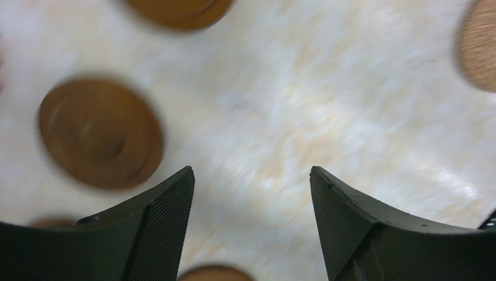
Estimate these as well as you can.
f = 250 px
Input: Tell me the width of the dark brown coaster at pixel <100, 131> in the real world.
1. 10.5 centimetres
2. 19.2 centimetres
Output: 1
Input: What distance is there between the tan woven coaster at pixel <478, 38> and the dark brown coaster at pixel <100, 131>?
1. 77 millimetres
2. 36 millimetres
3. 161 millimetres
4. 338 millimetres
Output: 4
